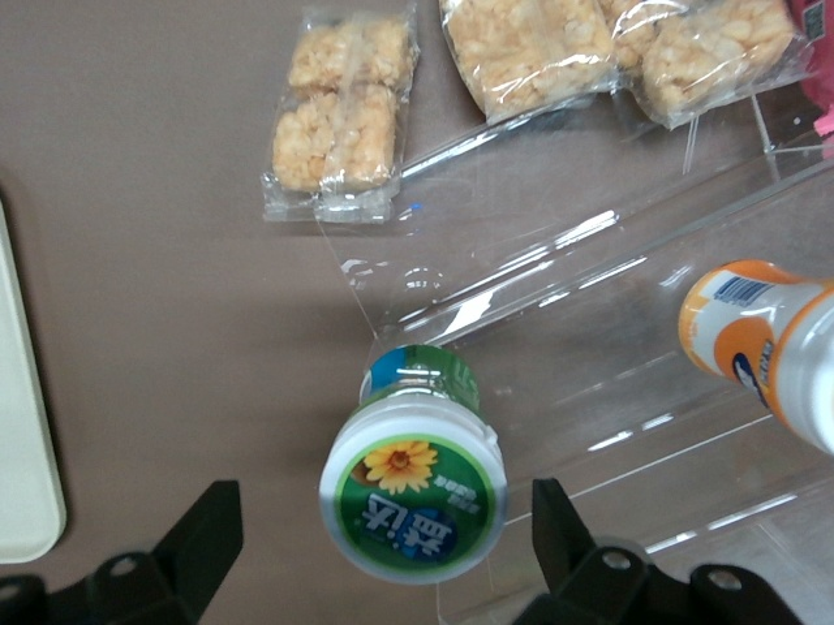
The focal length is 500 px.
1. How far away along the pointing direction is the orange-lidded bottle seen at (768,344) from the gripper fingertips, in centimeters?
roughly 0.7 cm
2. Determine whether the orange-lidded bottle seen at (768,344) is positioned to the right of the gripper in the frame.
yes
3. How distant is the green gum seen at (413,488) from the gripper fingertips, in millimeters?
roughly 16 mm
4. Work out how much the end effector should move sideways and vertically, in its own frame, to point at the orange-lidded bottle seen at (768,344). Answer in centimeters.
right by 11.8 cm / up by 4.3 cm
